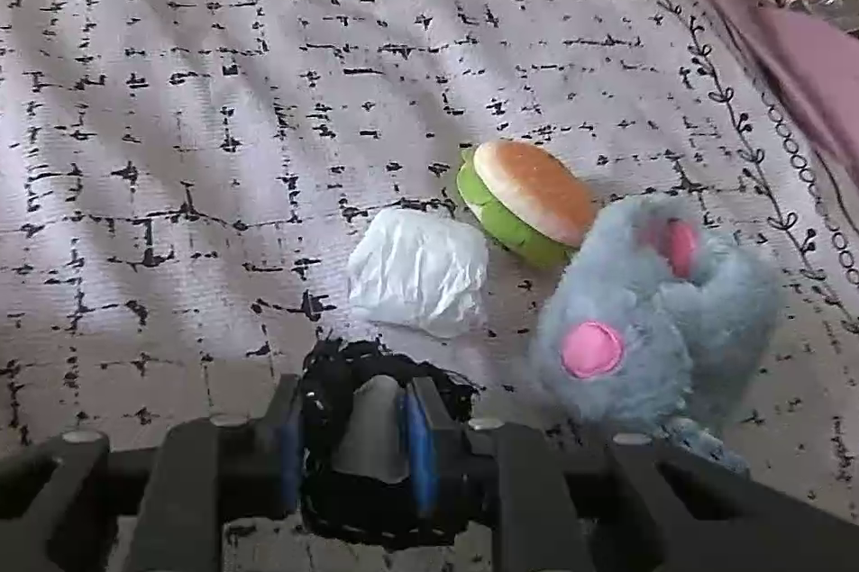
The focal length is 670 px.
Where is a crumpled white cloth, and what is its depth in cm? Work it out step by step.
Pixel: (418, 276)
Endpoints: (350, 254), (484, 287)
Size in the image = sqrt((484 - 350)^2 + (287 - 254)^2) = 138 px
Physical size: about 4.4 cm
Distance from the camera = focal length * physical size / size in the image = 670 * 4.4 / 138 = 21.4 cm
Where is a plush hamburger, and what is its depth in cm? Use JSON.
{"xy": [526, 200], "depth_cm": 23.7}
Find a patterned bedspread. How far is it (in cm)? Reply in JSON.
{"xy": [152, 38], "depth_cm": 28.7}
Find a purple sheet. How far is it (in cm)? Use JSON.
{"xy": [819, 65], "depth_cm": 38.3}
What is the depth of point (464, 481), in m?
0.098
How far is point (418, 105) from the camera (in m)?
0.294
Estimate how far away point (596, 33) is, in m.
0.334
